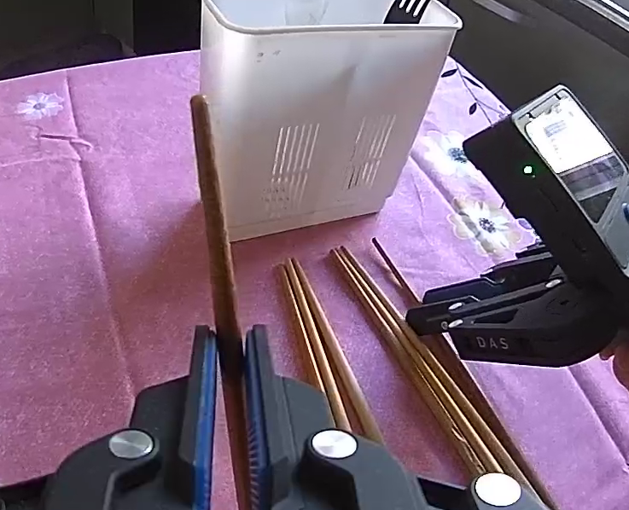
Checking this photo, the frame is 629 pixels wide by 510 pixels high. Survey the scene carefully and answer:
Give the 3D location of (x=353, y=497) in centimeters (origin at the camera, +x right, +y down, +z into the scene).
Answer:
(0.7, 3.7, 7.4)

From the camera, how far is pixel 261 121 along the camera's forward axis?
268 millimetres

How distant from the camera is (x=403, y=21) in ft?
0.993

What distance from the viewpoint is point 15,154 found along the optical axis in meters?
0.357

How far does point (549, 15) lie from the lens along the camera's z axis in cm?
70.6

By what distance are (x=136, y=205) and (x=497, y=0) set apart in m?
0.700

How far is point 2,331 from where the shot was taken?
266 mm

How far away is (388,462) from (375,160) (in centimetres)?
27.4

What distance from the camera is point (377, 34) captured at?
253mm

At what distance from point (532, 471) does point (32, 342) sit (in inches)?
11.95

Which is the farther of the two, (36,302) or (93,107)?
(93,107)

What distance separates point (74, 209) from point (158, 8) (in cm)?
130.8

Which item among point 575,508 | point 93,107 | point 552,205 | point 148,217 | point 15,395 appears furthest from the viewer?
point 93,107

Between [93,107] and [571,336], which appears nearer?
[571,336]

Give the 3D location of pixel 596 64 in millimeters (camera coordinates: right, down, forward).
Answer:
(450, -279, 693)

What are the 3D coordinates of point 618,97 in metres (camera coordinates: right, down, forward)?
(0.484, -0.228, 0.695)

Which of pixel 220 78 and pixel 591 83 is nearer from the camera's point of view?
pixel 220 78

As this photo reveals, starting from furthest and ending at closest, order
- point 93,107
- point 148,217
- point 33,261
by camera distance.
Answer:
point 93,107
point 148,217
point 33,261

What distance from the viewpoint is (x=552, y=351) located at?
8.05 inches

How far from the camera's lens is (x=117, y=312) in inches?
11.55

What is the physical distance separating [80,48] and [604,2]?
168.5 cm

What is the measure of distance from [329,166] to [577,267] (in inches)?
6.70

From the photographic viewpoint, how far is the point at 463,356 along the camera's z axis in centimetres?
24.8
